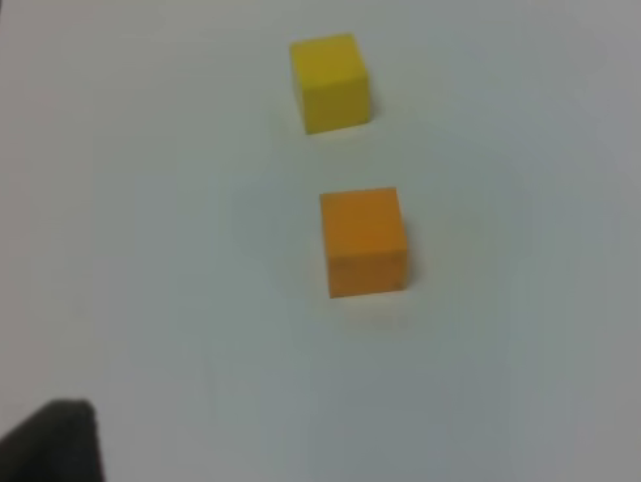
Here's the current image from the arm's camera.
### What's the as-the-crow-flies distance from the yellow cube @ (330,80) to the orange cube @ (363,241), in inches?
4.6 inches

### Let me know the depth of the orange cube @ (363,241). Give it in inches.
15.4 inches

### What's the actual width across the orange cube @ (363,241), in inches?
1.6 inches

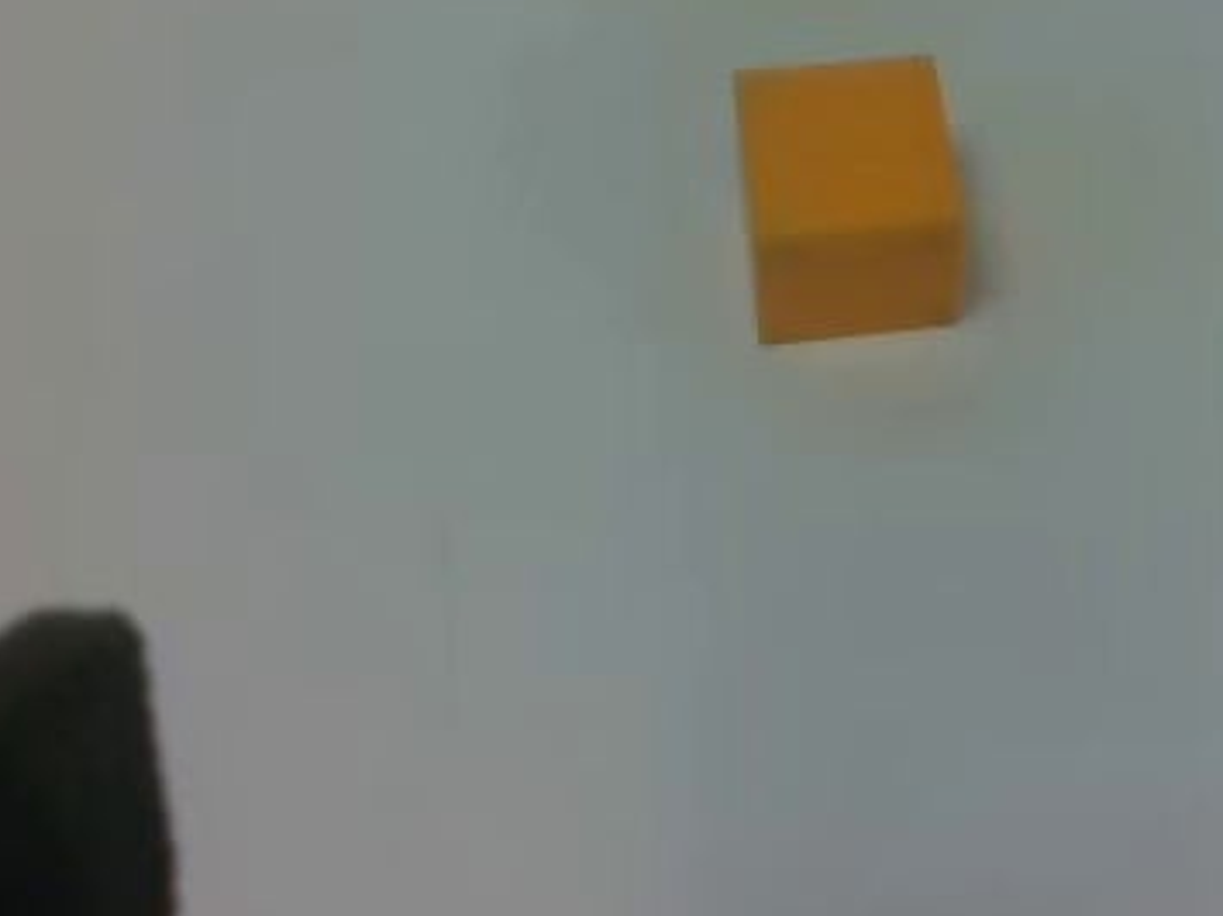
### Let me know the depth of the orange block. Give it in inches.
15.4 inches

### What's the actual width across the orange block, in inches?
1.6 inches

